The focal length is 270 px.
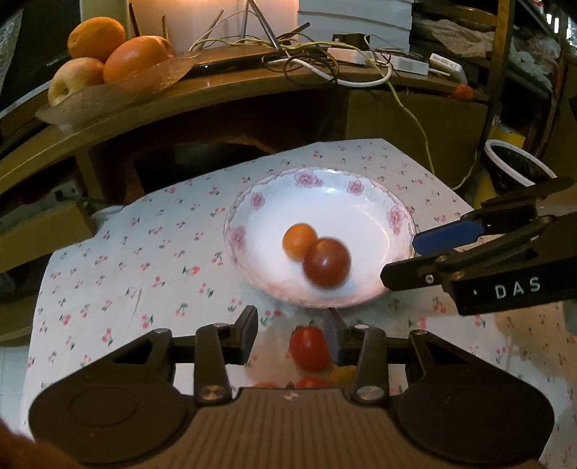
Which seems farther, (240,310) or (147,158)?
(147,158)

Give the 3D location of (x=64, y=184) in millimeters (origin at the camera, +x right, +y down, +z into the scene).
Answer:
(-312, -91, 264)

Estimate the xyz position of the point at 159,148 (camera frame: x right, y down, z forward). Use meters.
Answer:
(-0.200, -0.155, 0.353)

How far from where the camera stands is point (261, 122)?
1.369ft

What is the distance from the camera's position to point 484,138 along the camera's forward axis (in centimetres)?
54.0

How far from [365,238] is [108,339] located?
27.0cm

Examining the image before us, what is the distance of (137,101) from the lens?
24.6 centimetres

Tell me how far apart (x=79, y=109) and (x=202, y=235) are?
21.2cm

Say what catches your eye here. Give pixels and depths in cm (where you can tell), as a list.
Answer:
- white-rimmed bin (516, 170)
- red tomato (309, 348): 17.7 cm
- small orange fruit (298, 241): 23.4 cm
- larger dark red fruit (326, 268): 20.6 cm

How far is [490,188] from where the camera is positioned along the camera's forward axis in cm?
50.5

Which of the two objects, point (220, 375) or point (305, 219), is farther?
point (305, 219)

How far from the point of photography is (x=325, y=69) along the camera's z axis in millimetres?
333

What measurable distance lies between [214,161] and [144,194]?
127mm

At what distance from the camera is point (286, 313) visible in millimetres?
222

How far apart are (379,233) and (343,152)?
17.6 centimetres

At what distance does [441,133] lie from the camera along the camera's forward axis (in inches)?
18.46

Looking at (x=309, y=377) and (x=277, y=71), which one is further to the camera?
(x=277, y=71)

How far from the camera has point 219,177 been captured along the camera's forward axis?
0.352 m
